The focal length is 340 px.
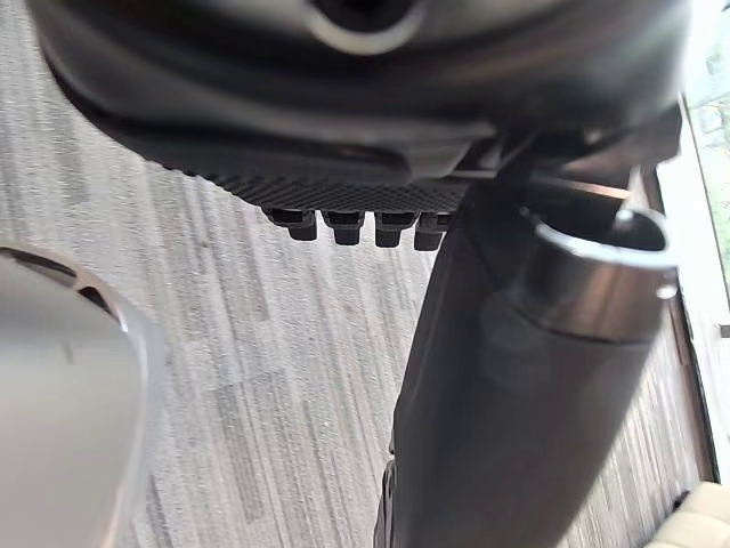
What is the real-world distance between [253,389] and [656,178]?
5.513 feet

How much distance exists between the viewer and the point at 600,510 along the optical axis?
1066mm

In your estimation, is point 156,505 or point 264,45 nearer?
point 264,45

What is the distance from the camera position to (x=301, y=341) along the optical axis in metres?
0.638

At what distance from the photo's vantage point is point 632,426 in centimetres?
119.8

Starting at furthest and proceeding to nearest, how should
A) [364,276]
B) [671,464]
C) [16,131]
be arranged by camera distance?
1. [671,464]
2. [364,276]
3. [16,131]

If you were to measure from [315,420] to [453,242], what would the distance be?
0.650 m

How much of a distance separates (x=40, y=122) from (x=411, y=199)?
0.658 meters

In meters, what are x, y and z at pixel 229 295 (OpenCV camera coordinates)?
(-0.255, 0.005, 0.579)

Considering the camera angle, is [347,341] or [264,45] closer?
[264,45]

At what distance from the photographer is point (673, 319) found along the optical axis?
141.7 centimetres

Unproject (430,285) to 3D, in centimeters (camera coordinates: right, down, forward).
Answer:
(1.0, -0.1, 6.4)

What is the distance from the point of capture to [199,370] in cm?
54.8

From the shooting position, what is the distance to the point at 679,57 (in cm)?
4.0

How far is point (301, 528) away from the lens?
61.5cm

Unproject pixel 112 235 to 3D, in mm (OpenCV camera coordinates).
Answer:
(-391, -83, 498)

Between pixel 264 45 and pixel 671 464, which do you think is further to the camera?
pixel 671 464

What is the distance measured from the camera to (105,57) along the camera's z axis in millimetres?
45

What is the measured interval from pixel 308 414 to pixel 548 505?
0.632 metres

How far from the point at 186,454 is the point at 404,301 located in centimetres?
48.2

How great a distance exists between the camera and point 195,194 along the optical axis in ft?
1.837

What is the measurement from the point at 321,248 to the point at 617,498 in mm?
1276

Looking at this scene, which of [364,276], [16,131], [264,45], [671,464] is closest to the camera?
[264,45]
